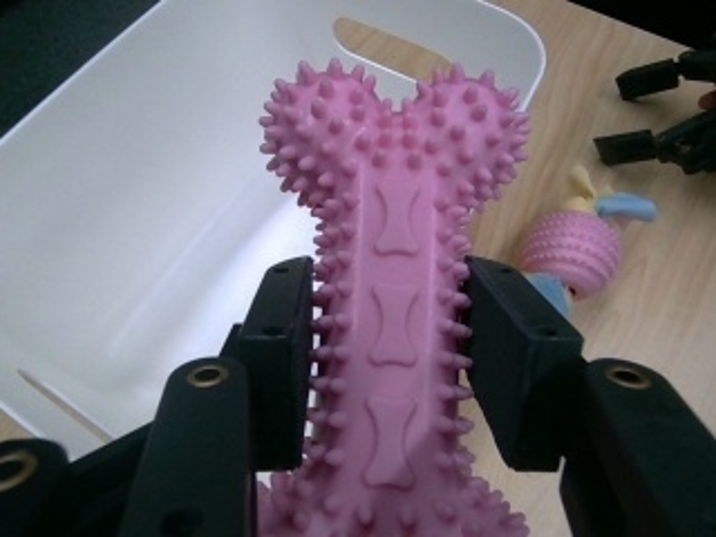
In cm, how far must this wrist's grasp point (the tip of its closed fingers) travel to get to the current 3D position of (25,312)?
21.3

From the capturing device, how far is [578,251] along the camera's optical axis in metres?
0.287

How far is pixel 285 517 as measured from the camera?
74 mm

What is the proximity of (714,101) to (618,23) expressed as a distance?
0.476ft

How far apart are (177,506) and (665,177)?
1.390 feet

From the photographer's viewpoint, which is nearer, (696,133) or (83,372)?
(83,372)

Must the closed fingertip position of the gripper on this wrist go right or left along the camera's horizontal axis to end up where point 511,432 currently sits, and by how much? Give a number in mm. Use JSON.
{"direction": "right", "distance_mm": 19}

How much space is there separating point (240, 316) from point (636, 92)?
35.7 centimetres

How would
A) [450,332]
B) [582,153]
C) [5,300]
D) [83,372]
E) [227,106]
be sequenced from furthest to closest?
1. [582,153]
2. [227,106]
3. [83,372]
4. [5,300]
5. [450,332]

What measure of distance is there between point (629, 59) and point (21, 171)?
466 millimetres

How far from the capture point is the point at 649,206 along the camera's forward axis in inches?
12.19

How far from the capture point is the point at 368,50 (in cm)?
43.2

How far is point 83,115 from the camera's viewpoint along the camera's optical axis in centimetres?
22.8

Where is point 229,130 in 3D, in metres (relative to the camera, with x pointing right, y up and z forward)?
(-0.087, 0.092, 0.322)

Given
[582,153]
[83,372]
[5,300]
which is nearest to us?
[5,300]

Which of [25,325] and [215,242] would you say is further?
[215,242]

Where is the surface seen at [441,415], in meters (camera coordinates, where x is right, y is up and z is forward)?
(0.013, -0.023, 0.078)

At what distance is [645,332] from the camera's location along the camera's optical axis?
0.322m

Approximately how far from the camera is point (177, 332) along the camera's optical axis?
1.016 ft

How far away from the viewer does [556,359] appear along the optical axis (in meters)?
0.072

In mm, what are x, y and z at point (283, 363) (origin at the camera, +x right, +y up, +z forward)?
(-11, -14, 73)

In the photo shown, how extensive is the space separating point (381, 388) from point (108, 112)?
0.229m

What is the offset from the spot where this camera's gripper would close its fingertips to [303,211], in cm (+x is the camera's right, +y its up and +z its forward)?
(-4.5, 4.8, 23.4)

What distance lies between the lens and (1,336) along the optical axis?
21.8 cm

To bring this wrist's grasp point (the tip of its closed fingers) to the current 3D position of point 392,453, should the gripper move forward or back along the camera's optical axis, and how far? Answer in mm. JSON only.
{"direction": "back", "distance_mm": 40}

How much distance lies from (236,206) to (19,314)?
0.154m

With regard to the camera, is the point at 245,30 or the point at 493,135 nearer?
the point at 493,135
